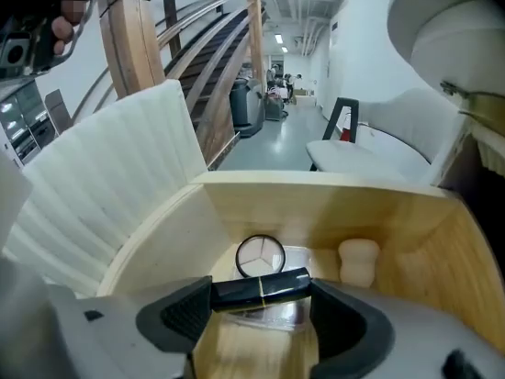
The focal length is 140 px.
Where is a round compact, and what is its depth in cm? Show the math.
Position in the image: (259, 256)
Opposite edges: (235, 259), (284, 251)
Size in the image = sqrt((284 - 235)^2 + (259 - 251)^2) = 50 px
Physical size: about 4.7 cm
Distance from the camera = focal length * physical size / size in the image = 140 * 4.7 / 50 = 13.2 cm
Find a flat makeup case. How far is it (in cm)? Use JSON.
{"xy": [286, 314], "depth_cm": 11.3}
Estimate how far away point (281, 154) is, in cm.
140.4
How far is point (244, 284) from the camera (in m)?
0.089
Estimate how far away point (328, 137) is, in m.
0.572
